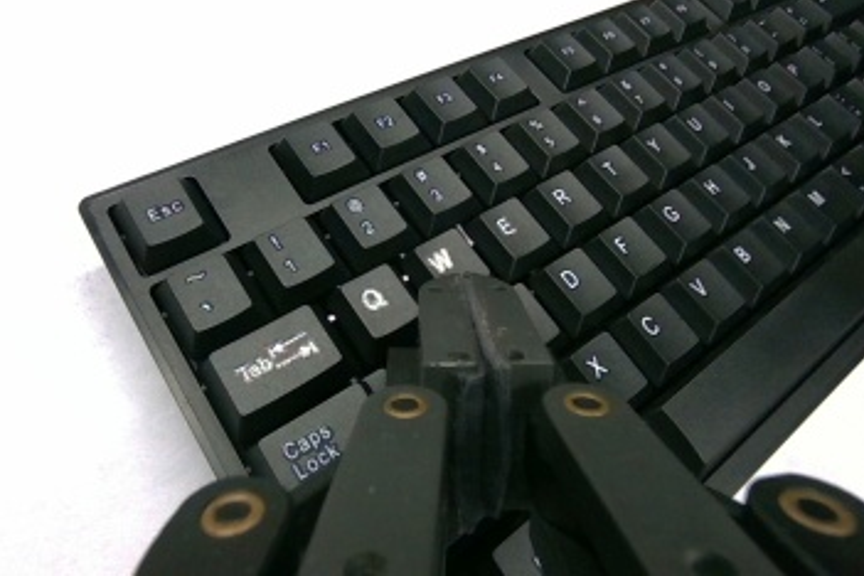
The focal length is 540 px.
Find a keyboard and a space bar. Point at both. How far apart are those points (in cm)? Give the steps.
Keyboard: at (665, 163), depth ≈ 14.6 cm
Space bar: at (734, 390), depth ≈ 11.8 cm
Difference across the image ≈ 5.7 cm
Depth difference = 14.6 − 11.8 = 2.8 cm
Straight-line distance = √(difference across the image² + depth difference²) = √(5.7² + 2.8²) = 6.4 cm
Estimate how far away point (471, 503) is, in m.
0.079
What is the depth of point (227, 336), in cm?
10.6
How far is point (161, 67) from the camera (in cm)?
16.2
